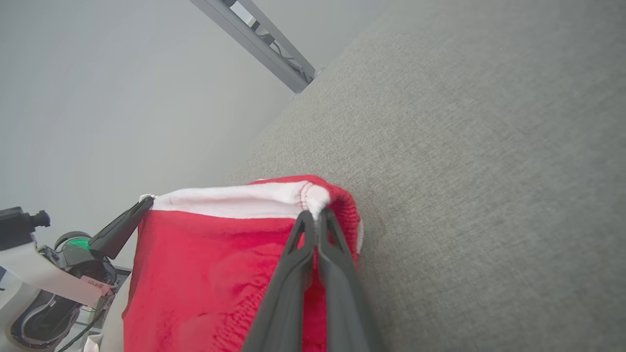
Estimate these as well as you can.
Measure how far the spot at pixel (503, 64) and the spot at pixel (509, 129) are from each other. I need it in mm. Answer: 41 millimetres
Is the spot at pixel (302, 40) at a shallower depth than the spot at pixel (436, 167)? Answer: no
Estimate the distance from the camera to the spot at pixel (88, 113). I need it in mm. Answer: 528 millimetres
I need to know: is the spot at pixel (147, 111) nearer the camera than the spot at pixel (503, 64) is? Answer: no
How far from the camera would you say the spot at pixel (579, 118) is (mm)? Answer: 85 millimetres
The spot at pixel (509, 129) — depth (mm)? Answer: 101 millimetres
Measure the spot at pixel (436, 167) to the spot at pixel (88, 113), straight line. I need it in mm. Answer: 709 millimetres
